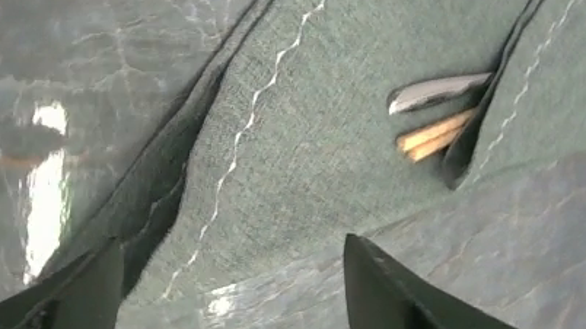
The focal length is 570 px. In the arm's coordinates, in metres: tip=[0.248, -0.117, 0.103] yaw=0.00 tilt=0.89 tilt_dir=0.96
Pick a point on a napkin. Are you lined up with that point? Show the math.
Napkin: at (405, 19)
Going straight down, the gripper lands at: (93, 191)
Error right in the picture ≈ 0.183 m
Error up in the picture ≈ 0.074 m
Picture right, in the arm's axes = (cos(yaw), sin(yaw)) = (cos(0.00), sin(0.00)) = (1.000, 0.000)
Picture up, in the arm's axes = (-sin(yaw), cos(yaw)) = (0.000, 1.000)
Move = error right * picture right + error up * picture up = 0.183 * (1.000, 0.000) + 0.074 * (0.000, 1.000) = (0.183, 0.074) m
Goal = tip + move = (0.248, -0.117) + (0.183, 0.074) = (0.431, -0.043) m
Length of the move = sqrt(0.183^2 + 0.074^2) = 0.197 m
Lined up (within 0.02 m)? 0.197 >= 0.02, so no
